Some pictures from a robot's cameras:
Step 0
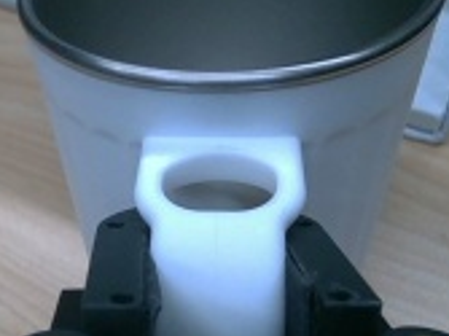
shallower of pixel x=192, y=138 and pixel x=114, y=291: Pixel x=114, y=291
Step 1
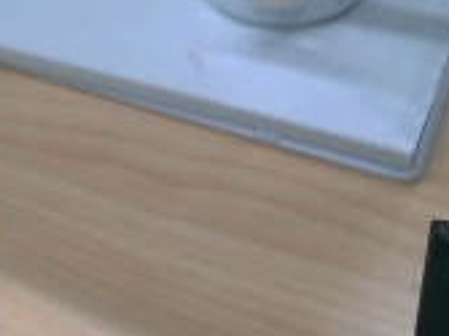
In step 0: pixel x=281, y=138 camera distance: 10.0 cm
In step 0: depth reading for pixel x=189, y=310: 7.9 cm
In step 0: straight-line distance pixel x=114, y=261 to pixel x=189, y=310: 1.2 cm
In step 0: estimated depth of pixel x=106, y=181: 12.4 cm
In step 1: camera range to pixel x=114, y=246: 21.1 cm
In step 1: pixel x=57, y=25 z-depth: 28.3 cm
